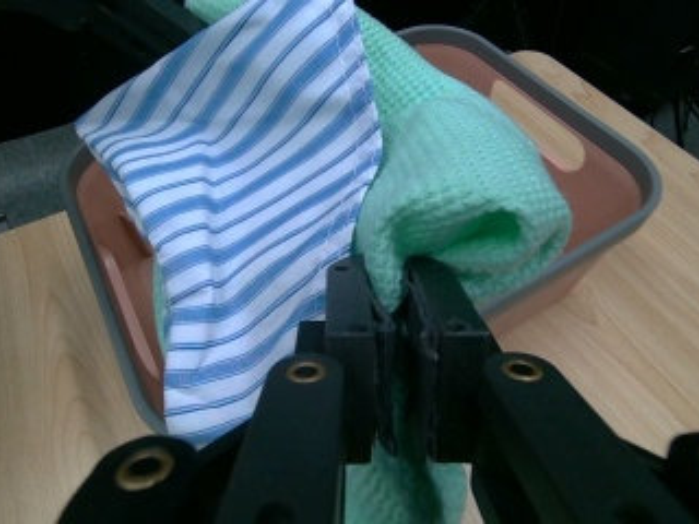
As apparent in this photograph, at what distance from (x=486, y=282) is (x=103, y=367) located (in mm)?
241

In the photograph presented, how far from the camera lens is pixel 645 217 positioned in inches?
8.96

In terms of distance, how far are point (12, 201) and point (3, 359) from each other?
114.3cm

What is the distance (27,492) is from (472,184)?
0.267 meters

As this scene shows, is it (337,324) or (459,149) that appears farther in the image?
(459,149)

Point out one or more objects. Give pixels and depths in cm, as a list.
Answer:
- blue-and-white striped cloth [245,197]: 15.0 cm
- green waffle-weave cloth [451,186]: 9.2 cm

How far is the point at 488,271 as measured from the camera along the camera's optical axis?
0.112 meters

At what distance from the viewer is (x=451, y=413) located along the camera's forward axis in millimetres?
77

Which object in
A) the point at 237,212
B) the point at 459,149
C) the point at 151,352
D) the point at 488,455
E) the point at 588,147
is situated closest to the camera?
the point at 488,455

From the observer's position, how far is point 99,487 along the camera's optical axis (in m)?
0.053

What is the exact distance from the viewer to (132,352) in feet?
0.614

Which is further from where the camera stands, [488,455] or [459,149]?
[459,149]

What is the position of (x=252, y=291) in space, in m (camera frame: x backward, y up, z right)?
(-0.138, -0.009, -0.028)

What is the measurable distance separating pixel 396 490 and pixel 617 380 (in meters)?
0.233

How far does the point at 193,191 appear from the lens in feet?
0.496

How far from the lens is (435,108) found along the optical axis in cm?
12.0

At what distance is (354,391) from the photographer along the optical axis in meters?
0.077

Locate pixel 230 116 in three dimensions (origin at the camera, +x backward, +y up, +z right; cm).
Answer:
(-14.7, 4.5, -3.7)
